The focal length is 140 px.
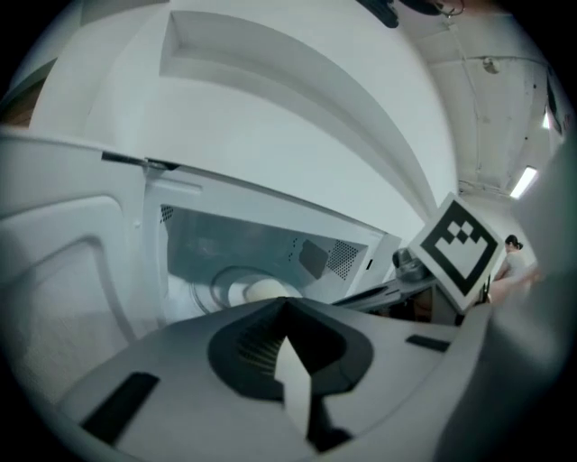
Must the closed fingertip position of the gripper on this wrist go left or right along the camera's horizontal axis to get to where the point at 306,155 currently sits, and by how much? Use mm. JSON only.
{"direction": "right", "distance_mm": 60}

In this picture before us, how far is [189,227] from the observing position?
0.929 ft

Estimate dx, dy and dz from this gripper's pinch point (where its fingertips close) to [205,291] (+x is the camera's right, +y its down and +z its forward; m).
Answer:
(-0.169, 0.063, 0.116)

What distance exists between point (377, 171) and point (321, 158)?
395mm

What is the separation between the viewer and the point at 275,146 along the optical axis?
0.41 meters

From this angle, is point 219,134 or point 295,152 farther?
point 295,152

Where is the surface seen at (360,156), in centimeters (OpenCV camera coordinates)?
(34.4, -36.1, 56.2)

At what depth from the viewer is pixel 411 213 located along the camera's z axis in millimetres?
981

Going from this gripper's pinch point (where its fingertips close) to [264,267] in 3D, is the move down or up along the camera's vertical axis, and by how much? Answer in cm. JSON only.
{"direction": "down", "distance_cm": 5.4}

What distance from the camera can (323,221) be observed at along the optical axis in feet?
0.50

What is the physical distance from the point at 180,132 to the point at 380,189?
939mm

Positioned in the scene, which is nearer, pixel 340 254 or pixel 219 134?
pixel 340 254

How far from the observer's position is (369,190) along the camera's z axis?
64.9cm

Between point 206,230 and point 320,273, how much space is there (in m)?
0.31

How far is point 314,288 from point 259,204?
0.27m

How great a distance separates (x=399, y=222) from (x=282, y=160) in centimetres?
104.0

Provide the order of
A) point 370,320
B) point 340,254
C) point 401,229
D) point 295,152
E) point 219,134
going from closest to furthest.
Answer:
1. point 370,320
2. point 340,254
3. point 219,134
4. point 295,152
5. point 401,229

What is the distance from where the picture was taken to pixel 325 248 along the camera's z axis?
30.8cm

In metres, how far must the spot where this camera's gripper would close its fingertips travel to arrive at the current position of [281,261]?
0.34

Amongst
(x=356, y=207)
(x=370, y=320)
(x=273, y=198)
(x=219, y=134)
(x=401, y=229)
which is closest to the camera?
(x=370, y=320)

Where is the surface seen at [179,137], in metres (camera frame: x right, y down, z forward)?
(-0.318, -0.275, 0.287)

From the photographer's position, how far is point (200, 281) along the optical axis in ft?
0.80

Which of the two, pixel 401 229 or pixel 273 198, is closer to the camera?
pixel 273 198

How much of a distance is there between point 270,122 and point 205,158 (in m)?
0.24

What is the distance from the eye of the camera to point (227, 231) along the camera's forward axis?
1.176 feet

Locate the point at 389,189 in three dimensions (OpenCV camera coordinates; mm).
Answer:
(636, -269, 727)

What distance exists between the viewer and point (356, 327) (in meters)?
0.06
